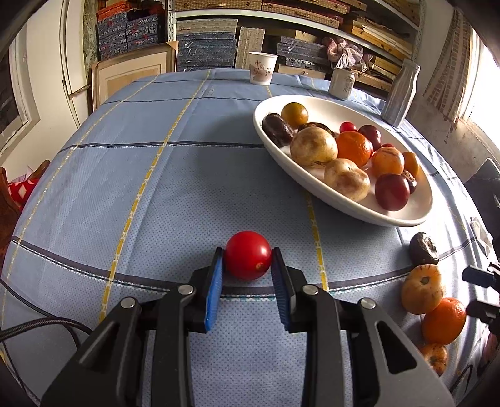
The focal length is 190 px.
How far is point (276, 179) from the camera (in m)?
0.188
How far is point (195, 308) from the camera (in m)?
0.070
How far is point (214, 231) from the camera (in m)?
0.145
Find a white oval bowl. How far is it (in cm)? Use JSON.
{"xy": [341, 207], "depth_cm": 13.4}
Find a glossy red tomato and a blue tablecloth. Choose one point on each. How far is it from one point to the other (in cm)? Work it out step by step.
Glossy red tomato: pixel (247, 255), depth ≈ 10.7 cm
Blue tablecloth: pixel (156, 194), depth ≈ 16.2 cm
Difference across the image ≈ 9.2 cm
Depth difference = 16.2 − 10.7 = 5.5 cm
Distance = √(difference across the image² + depth difference²) = √(9.2² + 5.5²) = 10.7 cm
